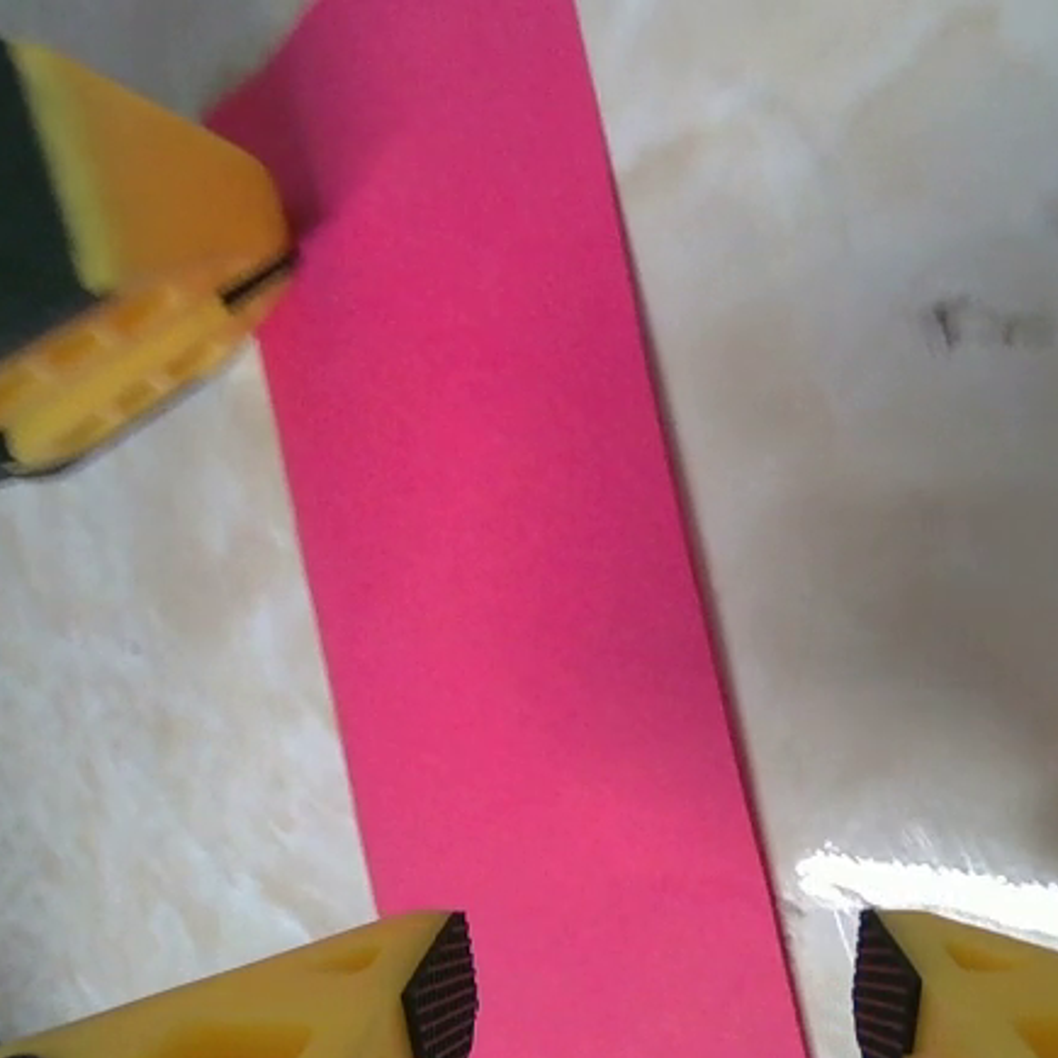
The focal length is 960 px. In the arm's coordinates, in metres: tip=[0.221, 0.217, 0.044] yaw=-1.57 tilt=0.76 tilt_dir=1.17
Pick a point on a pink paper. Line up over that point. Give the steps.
Pink paper: pixel (548, 779)
Going straight down, the gripper lands at: (848, 838)
Offset right in the image ≈ -0.053 m
Offset up in the image ≈ -0.005 m (measured parallel to the ground, though from here the point appears above the landing spot)
Image right, in the arm's axes = (cos(yaw), sin(yaw)) = (cos(-1.57), sin(-1.57)) = (0.001, -1.000)
Image up, in the arm's axes = (-sin(yaw), cos(yaw)) = (1.000, 0.001)
Move = offset right · image right + offset up · image up = -0.053 · (0.001, -1.000) + (-0.005) · (1.000, 0.001) = (-0.005, 0.053) m
Goal = tip + move = (0.221, 0.217) + (-0.005, 0.053) = (0.216, 0.270) m
Length of the move = √((-0.005)² + 0.053²) = 0.053 m
Lined up before the move (within 0.02 m)? 0.053 ≥ 0.02, so no
